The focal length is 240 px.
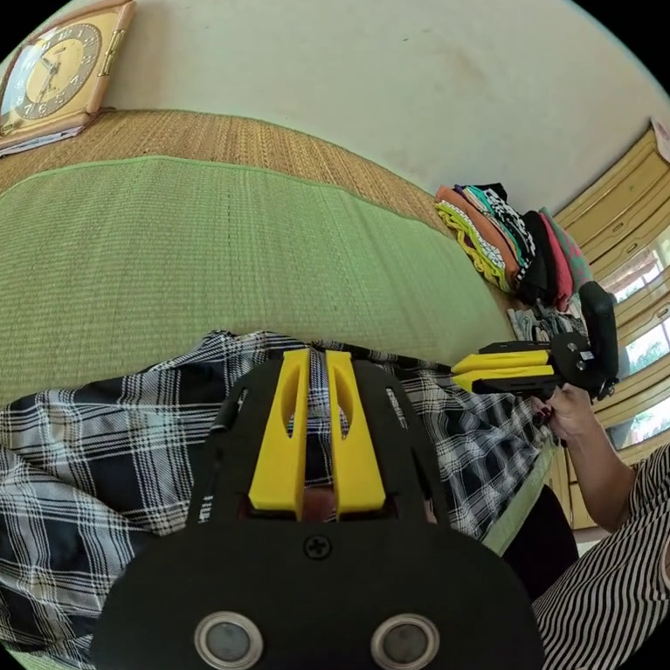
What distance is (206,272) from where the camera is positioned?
259 millimetres

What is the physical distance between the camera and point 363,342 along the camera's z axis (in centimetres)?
32.0

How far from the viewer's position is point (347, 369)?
0.109 m

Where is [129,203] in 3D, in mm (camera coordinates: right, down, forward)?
(-286, -200, 249)

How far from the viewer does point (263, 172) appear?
414mm

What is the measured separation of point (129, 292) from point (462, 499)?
0.473 meters

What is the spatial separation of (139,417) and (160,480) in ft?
0.174

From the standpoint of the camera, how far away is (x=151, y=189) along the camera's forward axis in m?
0.278

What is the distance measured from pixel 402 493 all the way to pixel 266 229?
36.4 cm

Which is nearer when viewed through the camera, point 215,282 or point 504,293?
point 215,282

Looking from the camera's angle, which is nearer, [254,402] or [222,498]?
[222,498]

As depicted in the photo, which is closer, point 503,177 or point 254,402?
point 254,402

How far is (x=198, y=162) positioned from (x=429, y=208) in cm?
74.0

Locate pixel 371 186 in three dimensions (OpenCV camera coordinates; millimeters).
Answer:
(106, -414, 622)

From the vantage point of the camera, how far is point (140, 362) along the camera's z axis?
0.181 meters

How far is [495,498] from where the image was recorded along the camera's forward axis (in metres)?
0.289

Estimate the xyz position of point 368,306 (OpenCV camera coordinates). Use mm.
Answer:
(49, -42, 360)

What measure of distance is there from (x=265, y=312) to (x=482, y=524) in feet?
1.358

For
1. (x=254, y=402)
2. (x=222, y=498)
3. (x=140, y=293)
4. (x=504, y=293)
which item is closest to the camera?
(x=222, y=498)

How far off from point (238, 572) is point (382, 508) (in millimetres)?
42

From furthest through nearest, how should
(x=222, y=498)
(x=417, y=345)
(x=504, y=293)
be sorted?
(x=504, y=293)
(x=417, y=345)
(x=222, y=498)

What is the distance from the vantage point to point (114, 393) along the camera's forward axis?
0.143 meters

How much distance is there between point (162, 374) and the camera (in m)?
0.167
